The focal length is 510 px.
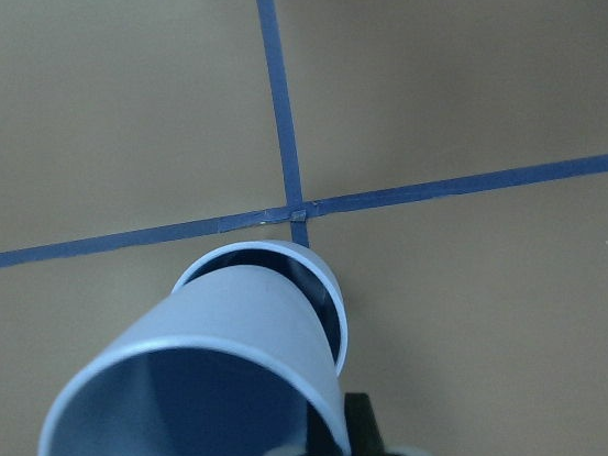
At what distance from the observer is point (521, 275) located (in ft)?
0.998

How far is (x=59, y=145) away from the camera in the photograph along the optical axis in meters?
0.328

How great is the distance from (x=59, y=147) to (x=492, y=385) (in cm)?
30.9

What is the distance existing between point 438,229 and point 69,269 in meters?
0.236

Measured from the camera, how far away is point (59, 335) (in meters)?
0.336

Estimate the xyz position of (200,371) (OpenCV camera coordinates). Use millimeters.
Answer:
(-44, 61, 216)

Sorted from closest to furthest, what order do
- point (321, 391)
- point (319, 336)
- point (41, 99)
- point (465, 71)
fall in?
1. point (321, 391)
2. point (319, 336)
3. point (465, 71)
4. point (41, 99)

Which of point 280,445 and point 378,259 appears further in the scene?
point 378,259

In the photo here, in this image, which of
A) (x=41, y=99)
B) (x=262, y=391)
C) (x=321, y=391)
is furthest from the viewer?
(x=41, y=99)

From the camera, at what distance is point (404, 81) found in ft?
1.001

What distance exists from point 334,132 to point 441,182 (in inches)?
2.78

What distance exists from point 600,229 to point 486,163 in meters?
0.076

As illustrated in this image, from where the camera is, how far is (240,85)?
314mm

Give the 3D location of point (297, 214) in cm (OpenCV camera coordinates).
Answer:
(-0.4, -0.8, 31.5)

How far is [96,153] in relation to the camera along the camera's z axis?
1.069 feet

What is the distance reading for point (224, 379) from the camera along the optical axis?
221 mm

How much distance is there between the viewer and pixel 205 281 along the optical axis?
191 mm

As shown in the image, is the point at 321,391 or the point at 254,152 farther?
the point at 254,152

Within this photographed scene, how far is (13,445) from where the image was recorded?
34.4cm

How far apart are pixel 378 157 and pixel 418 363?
128mm

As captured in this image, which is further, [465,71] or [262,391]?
[465,71]

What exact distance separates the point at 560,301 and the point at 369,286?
112 millimetres

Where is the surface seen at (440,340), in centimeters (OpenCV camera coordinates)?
(8.3, 6.8, 31.1)
